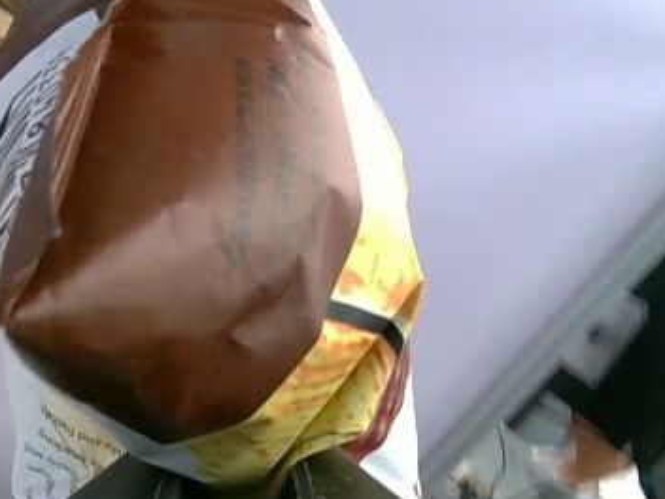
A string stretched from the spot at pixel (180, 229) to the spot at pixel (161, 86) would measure 2.2 centimeters.
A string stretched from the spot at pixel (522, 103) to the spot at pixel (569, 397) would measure 38.3 centimeters.
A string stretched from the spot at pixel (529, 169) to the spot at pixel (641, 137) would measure 12.5 centimeters.
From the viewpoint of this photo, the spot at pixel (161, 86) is 9.5 centimeters away.
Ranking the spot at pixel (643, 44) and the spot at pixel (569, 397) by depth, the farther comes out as the spot at pixel (569, 397).
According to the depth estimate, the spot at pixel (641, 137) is 83.2 centimeters from the camera.
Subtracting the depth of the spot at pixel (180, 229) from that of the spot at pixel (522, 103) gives 71.7 centimeters.
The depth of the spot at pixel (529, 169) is 81.5 centimeters.
